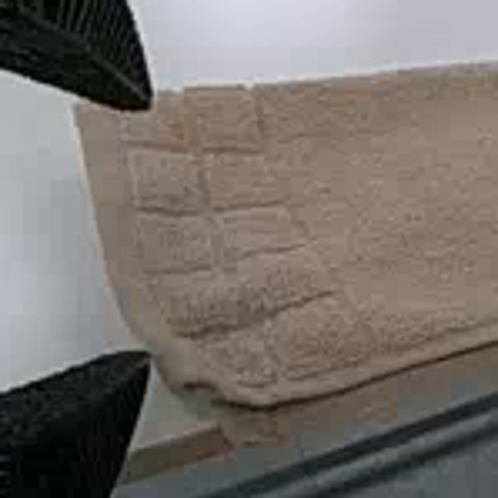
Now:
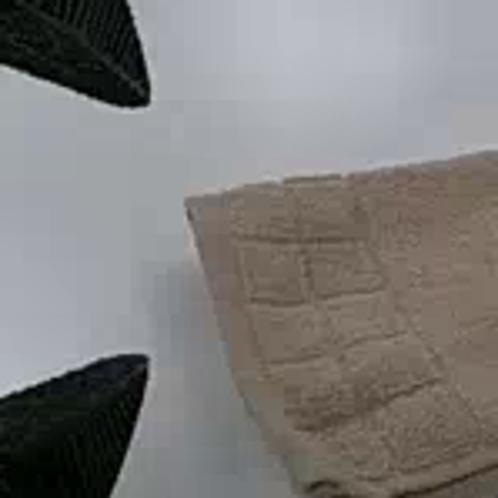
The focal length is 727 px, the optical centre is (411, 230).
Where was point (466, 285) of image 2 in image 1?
[372, 200]
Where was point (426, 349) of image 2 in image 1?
[324, 261]
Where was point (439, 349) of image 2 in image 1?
[338, 262]
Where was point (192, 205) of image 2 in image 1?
[79, 110]
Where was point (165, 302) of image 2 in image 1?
[47, 210]
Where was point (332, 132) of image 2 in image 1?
[245, 45]
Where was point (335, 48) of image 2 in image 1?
out of view
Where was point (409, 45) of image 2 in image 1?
out of view
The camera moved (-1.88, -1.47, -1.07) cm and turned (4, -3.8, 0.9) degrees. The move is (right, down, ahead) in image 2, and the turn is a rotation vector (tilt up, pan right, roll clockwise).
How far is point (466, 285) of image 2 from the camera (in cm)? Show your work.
Same point in image 1: (372, 200)
Lens distortion: small
With the camera's turn undone = (372, 200) rotated by (-4, 3.8, -0.9) degrees = (420, 251)
Parallax in x = 420 - 466 = -46 px
Pixels from centre = 420 - 411 = 9 px
Depth = (focal length * move right - pixels from centre * move ahead) / parallax = (727 * (-1.88) - 9 * (-1.07)) / (-46) = (-1366.76 - (-9.63)) / (-46) = -1357.13 / (-46) = 29.5 cm
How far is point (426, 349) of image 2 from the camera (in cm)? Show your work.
Same point in image 1: (324, 261)
Lens distortion: small
With the camera's turn undone = (324, 261) rotated by (-4, 3.8, -0.9) degrees = (373, 313)
Parallax in x = 373 - 426 = -53 px
Pixels from centre = 373 - 411 = -38 px
Depth = (focal length * move right - pixels from centre * move ahead) / parallax = (727 * (-1.88) - (-38) * (-1.07)) / (-53) = (-1366.76 - 40.66) / (-53) = -1407.42 / (-53) = 26.6 cm
